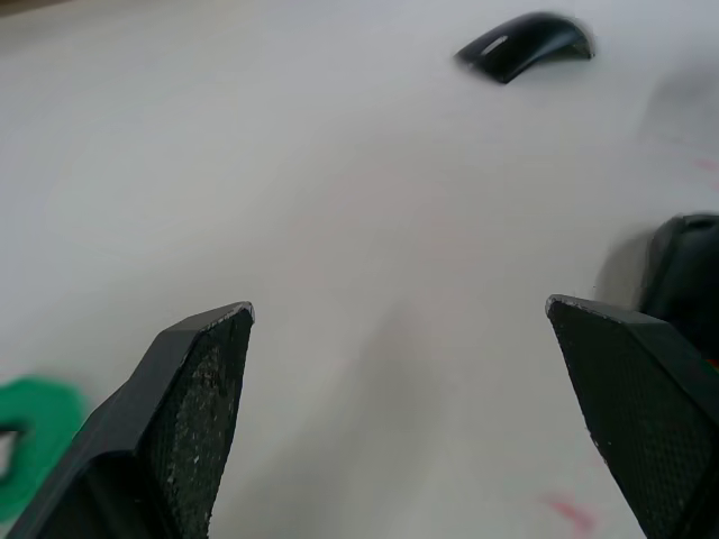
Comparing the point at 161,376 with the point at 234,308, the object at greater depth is the point at 234,308.
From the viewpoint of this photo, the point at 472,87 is 33.4 centimetres away.
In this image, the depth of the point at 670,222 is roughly 19.0 centimetres.
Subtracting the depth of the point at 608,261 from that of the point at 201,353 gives -13.6 centimetres.
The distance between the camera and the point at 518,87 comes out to 33.2 centimetres.
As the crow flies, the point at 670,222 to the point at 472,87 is 19.2 centimetres.
